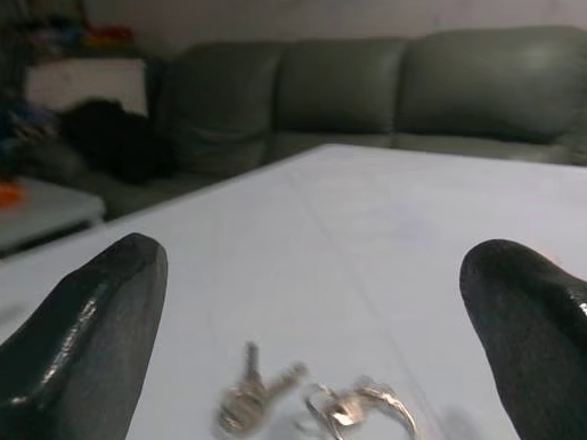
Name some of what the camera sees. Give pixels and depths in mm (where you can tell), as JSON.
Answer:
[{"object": "ring", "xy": [363, 417]}, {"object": "keys", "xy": [251, 396], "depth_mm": 231}]

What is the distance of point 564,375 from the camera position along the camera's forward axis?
0.068 meters

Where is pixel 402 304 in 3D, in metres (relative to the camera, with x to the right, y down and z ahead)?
(0.078, 0.061, 0.332)

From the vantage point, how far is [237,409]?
224 millimetres

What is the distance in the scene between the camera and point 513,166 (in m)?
0.845

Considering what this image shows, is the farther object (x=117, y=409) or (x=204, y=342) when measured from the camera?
(x=204, y=342)

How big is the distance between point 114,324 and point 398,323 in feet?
0.865

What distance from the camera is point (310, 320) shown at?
1.021 feet

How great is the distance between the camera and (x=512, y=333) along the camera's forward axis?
82 millimetres

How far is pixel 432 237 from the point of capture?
0.457 metres

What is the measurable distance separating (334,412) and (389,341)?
0.243 feet

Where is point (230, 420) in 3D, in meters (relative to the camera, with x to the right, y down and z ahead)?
(-0.030, 0.096, 0.219)

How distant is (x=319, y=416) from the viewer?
226mm

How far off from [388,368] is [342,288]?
101 millimetres

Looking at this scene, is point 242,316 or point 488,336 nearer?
point 488,336

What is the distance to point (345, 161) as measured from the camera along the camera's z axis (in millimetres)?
840
